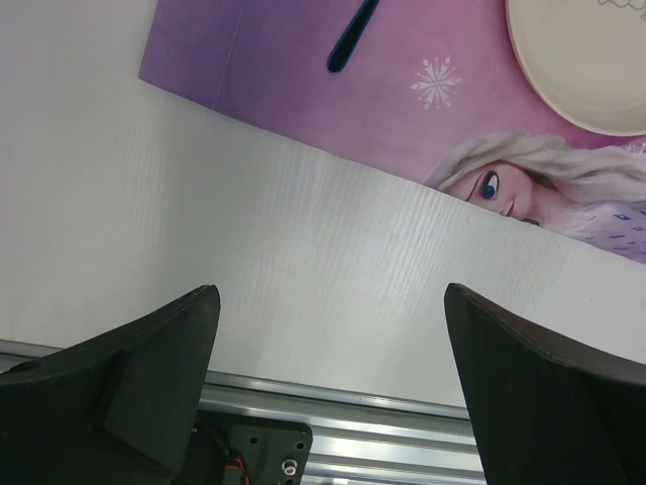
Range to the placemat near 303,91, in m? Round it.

about 0.26 m

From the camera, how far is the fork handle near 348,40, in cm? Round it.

about 25 cm

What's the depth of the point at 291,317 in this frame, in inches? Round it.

about 12 in

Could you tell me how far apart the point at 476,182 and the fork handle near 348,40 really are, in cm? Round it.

about 13 cm

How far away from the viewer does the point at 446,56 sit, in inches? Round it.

about 10 in

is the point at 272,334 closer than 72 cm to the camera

yes

